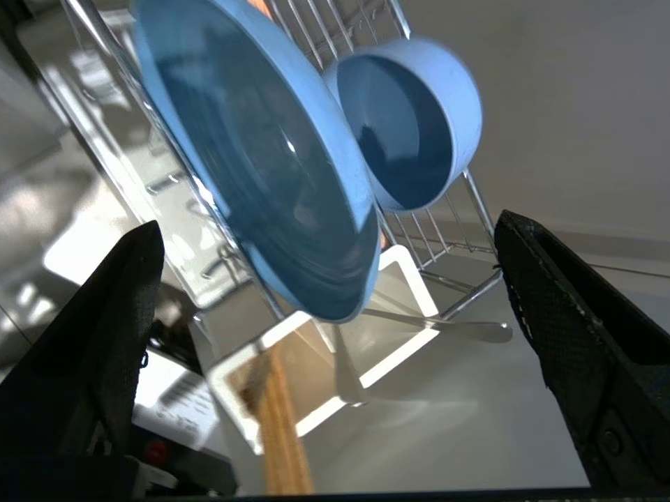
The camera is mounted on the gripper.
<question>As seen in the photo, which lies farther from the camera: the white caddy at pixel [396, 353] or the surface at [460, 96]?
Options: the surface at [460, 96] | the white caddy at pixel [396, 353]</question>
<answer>the white caddy at pixel [396, 353]</answer>
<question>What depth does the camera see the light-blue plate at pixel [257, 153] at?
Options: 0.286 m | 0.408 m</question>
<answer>0.286 m</answer>
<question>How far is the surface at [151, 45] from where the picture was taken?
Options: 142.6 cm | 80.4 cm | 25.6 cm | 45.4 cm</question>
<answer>25.6 cm</answer>
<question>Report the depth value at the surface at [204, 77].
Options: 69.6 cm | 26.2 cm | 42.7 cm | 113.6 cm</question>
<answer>26.2 cm</answer>
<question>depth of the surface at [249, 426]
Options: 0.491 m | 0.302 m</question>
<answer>0.302 m</answer>
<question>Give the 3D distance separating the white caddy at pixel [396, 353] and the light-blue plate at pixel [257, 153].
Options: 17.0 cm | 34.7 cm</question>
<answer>17.0 cm</answer>
